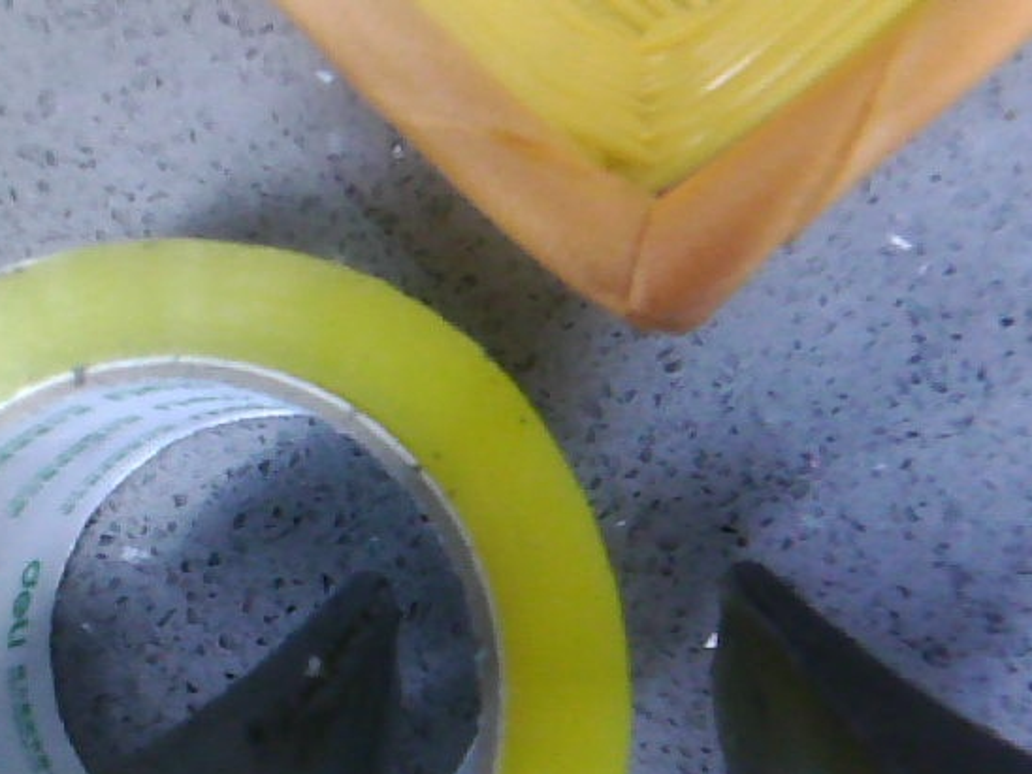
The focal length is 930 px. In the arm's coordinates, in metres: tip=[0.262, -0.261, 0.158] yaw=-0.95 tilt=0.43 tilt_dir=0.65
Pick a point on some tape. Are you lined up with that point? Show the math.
Tape: pixel (95, 356)
Going straight down, the gripper lands at: (547, 678)
Gap right in the picture ~ -0.055 m
Gap up in the picture ~ 0.038 m
Picture right, in the arm's axes = (cos(yaw), sin(yaw)) = (cos(-0.95), sin(-0.95)) = (0.582, -0.813)
Picture up, in the arm's axes = (-sin(yaw), cos(yaw)) = (0.813, 0.582)
Move = gap right * picture right + gap up * picture up = -0.055 * (0.582, -0.813) + 0.038 * (0.813, 0.582) = (-0.001, 0.067) m
Goal = tip + move = (0.262, -0.261) + (-0.001, 0.067) = (0.261, -0.194) m
Length of the move = sqrt((-0.001)**2 + 0.067**2) = 0.067 m
Lined up (within 0.02 m)? 0.067 >= 0.02, so no
